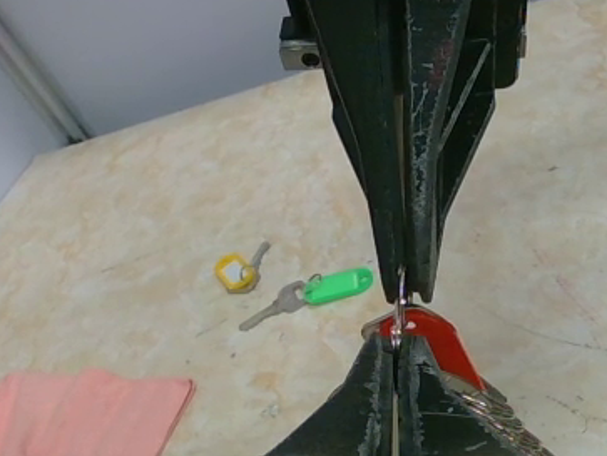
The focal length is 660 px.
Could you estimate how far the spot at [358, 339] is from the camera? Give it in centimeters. 39.3 centimeters
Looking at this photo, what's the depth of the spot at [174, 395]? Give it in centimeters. 42.1 centimeters
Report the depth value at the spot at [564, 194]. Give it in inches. 16.1 inches
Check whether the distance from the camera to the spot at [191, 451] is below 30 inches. yes
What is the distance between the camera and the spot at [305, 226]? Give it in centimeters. 50.8 centimeters
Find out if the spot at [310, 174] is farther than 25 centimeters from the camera yes
